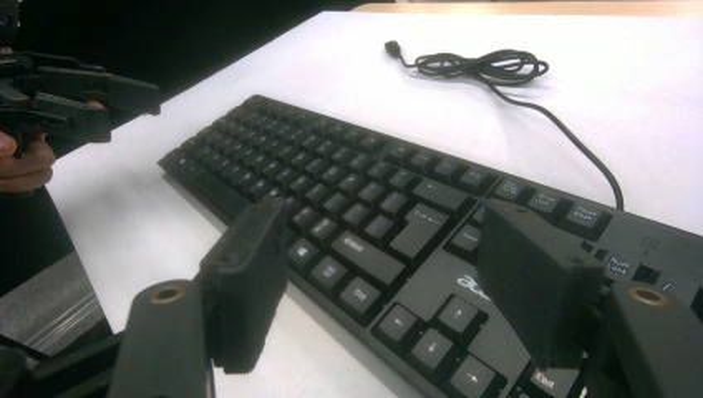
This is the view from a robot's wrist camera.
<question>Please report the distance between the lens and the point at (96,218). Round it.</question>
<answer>approx. 33 centimeters</answer>
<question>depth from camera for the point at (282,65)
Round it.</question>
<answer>approx. 50 centimeters</answer>
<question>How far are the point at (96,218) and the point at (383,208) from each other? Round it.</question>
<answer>approx. 28 centimeters</answer>
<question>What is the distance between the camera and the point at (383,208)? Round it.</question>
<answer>approx. 21 centimeters</answer>
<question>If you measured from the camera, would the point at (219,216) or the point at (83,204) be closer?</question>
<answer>the point at (219,216)</answer>
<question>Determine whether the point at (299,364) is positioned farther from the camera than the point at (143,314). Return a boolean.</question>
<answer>true</answer>
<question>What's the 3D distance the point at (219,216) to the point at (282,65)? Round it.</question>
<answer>approx. 30 centimeters</answer>
